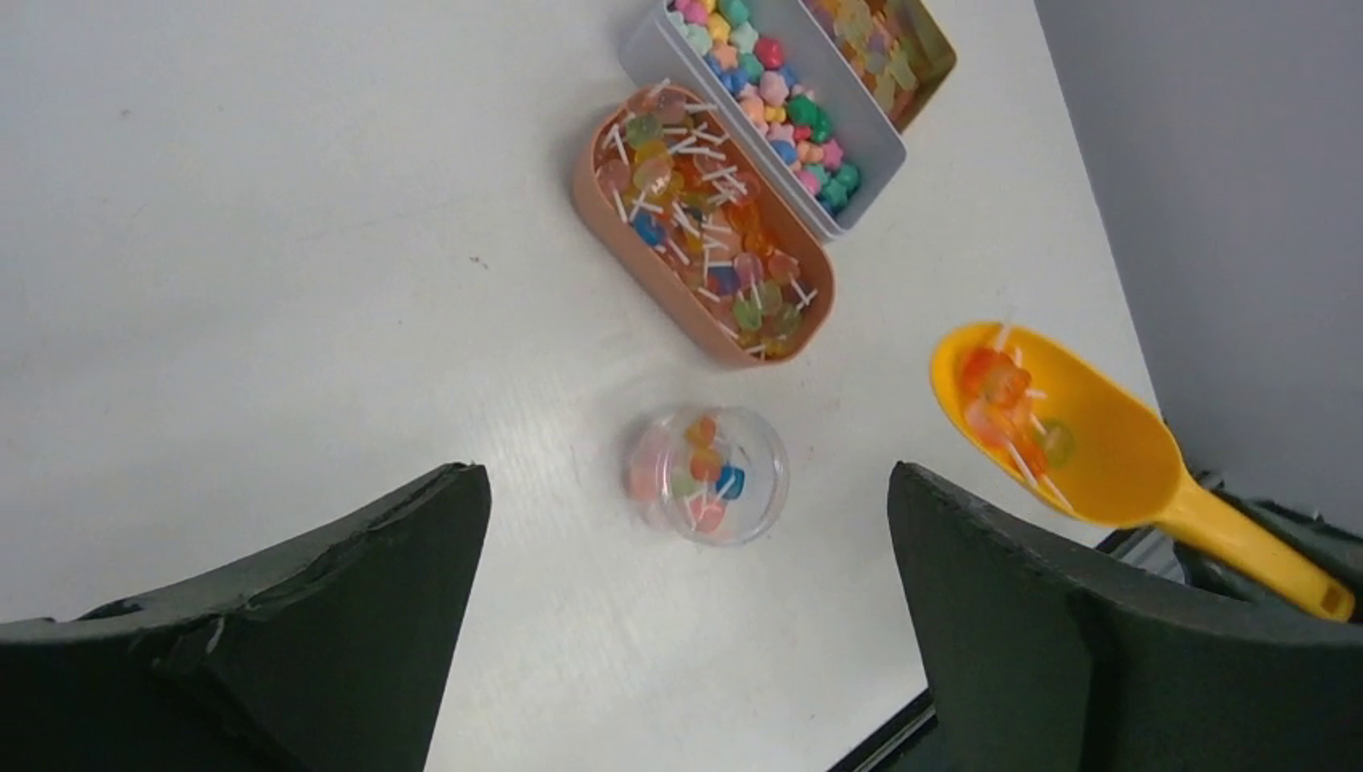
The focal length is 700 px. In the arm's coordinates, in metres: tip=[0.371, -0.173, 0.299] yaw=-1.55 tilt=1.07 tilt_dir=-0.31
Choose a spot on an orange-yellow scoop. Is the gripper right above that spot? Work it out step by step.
Orange-yellow scoop: at (1124, 481)
Spot straight below the gripper: (437, 473)
Error right in the image ≈ 0.241 m
Error up in the image ≈ -0.003 m
Image right, in the arm's axes = (cos(yaw), sin(yaw)) = (cos(-1.55), sin(-1.55)) = (0.021, -1.000)
Image up, in the arm's axes = (-sin(yaw), cos(yaw)) = (1.000, 0.021)
Move = error right · image right + error up · image up = 0.241 · (0.021, -1.000) + (-0.003) · (1.000, 0.021) = (0.002, -0.241) m
Goal = tip + move = (0.371, -0.173) + (0.002, -0.241) = (0.373, -0.414) m
Distance to move = √(0.002² + (-0.241)²) = 0.241 m
Lined up (within 0.02 m)? 0.241 ≥ 0.02, so no
